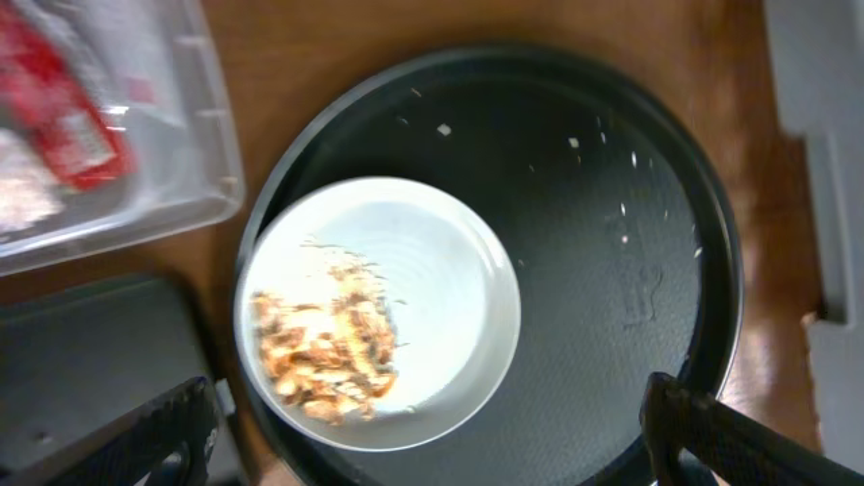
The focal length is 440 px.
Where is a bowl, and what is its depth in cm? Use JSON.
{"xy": [397, 222], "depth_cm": 30.5}
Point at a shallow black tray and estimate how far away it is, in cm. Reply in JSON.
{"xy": [613, 227], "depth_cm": 32.6}
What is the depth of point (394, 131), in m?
0.301
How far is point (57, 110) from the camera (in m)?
0.267
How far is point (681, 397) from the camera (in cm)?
8.2
